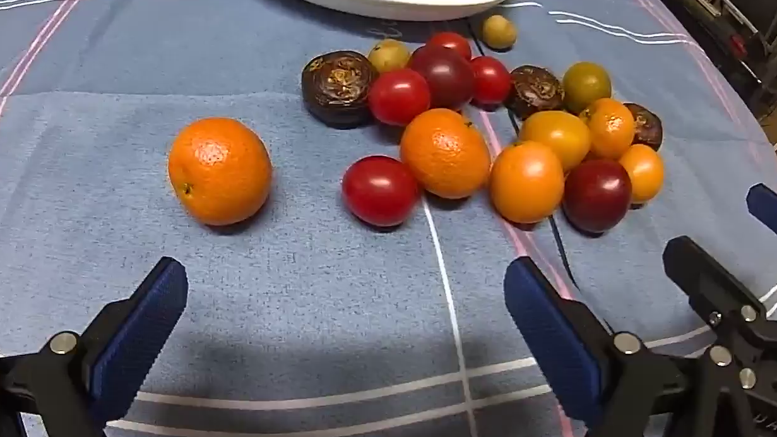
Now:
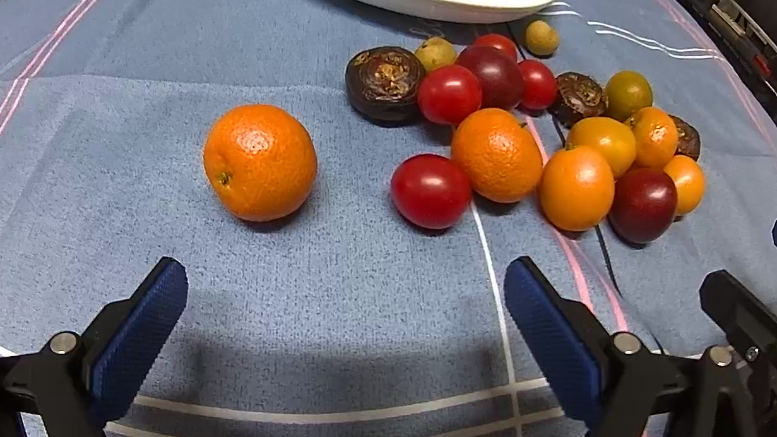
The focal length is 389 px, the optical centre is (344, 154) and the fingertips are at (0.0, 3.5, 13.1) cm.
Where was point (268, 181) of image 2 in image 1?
[224, 190]
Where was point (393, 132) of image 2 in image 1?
[347, 133]
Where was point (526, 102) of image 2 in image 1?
[479, 98]
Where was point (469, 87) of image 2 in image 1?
[416, 89]
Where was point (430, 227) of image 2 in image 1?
[380, 225]
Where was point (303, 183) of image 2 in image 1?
[258, 189]
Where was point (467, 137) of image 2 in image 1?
[412, 139]
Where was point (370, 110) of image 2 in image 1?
[325, 114]
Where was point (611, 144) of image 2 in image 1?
[562, 138]
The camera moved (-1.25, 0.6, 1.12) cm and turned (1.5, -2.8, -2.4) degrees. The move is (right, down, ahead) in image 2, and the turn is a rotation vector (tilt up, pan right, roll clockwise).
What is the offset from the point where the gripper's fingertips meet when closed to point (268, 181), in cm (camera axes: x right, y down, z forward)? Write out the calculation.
Same point in image 1: (224, 190)
Lens distortion: too large to triangulate
Estimated depth ≈ 13.4 cm
Right of the camera = (x − centre x) × depth ÷ focal length = (268 − 344) × 13.4 ÷ 389 = -2.6 cm
Down from the camera = (y − centre y) × depth ÷ focal length = (181 − 154) × 13.4 ÷ 389 = 0.9 cm
Offset = (right, down, depth) − fingertips = (-2.6, 0.9, 13.4) − (0.0, 3.5, 13.1) = (-2.6, -2.6, 0.3) cm
Between the fingers? no
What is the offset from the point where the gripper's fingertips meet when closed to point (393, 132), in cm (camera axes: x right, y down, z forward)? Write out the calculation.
Same point in image 1: (347, 133)
Lens distortion: small
Without the rotation = (347, 133) rotated by (-1.5, 2.8, 2.4) degrees = (367, 144)
Shift in x = 367 − 393 = -26 px
Pixels from centre = 367 − 344 = 23 px
Depth = (focal length × move right − pixels from centre × move ahead) ÷ shift = (389 × (-1.25) − 23 × 1.12) ÷ (-26) = (-486.25 − 25.76) ÷ (-26) = -512.01 ÷ (-26) = 19.7 cm
Right of the camera = (x − centre x) × depth ÷ focal length = (393 − 344) × 19.7 ÷ 389 = 2.5 cm
Down from the camera = (y − centre y) × depth ÷ focal length = (132 − 154) × 19.7 ÷ 389 = -1.1 cm
Offset = (right, down, depth) − fingertips = (2.5, -1.1, 19.7) − (0.0, 3.5, 13.1) = (2.5, -4.6, 6.6) cm
Between the fingers? no
